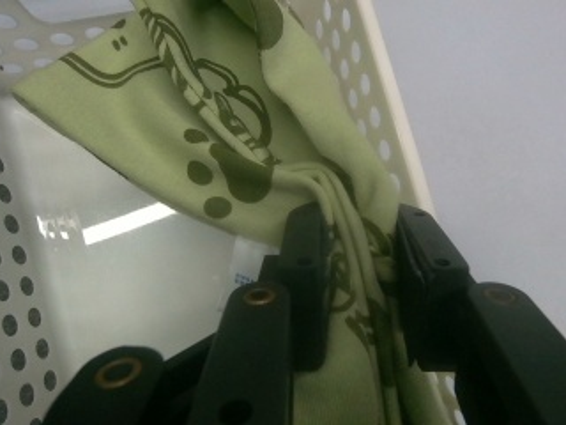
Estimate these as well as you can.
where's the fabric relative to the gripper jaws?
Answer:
The fabric is between the two gripper jaws.
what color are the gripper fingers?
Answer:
black or very dark
Tell me how far into the scene the surface at column 428, row 370 sits, measured from the camera. Use centimeters. Digits only.
Answer:
7.8
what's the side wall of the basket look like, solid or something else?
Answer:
perforated with rows of holes
I want to know how far the green cloth at column 345, row 266 is from the camera. Use centimeters. Digits only.
Answer:
9.3
